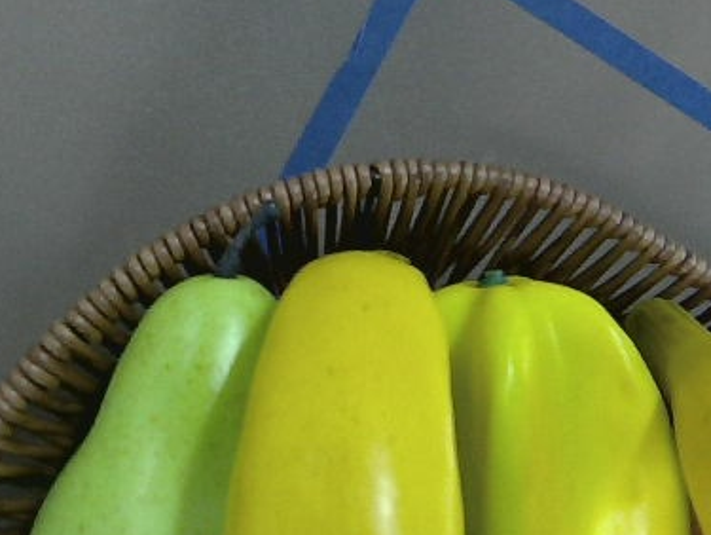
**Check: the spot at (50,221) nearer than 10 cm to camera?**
no

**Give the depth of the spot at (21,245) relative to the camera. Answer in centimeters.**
21.4 cm

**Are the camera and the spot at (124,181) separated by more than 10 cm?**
yes

